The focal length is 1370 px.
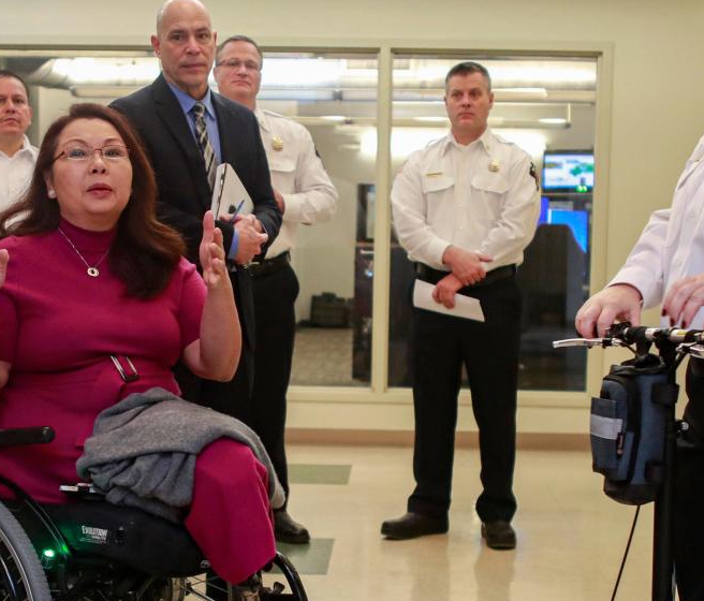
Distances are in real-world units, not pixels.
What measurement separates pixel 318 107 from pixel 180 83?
3580 millimetres

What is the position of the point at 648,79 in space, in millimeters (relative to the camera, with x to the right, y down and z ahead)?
(1481, -1098, 6872)

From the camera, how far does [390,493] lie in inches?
219

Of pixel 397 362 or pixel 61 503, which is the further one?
pixel 397 362

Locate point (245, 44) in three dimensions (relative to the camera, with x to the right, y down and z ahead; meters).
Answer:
(-0.37, -0.90, 4.94)

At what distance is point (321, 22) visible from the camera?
695 cm

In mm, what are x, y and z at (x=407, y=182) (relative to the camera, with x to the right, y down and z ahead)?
(203, -427, 5041)

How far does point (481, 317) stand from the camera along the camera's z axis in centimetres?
470

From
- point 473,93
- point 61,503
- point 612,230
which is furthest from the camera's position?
point 612,230

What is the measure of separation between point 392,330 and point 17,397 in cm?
461

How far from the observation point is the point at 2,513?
2.32 meters

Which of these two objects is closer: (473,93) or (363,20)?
(473,93)

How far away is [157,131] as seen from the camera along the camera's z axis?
3.54 m

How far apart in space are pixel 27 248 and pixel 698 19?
493cm

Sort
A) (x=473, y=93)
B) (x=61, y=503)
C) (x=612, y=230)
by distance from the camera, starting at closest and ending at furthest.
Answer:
(x=61, y=503) < (x=473, y=93) < (x=612, y=230)

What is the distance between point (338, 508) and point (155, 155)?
2100mm

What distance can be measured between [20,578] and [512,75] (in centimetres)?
523

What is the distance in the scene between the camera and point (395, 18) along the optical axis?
22.8 feet

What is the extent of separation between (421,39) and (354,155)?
69cm

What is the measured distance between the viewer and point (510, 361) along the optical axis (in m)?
4.76

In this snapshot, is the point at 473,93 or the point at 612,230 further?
the point at 612,230

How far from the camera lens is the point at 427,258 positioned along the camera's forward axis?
481 centimetres

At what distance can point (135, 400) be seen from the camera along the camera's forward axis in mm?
2534
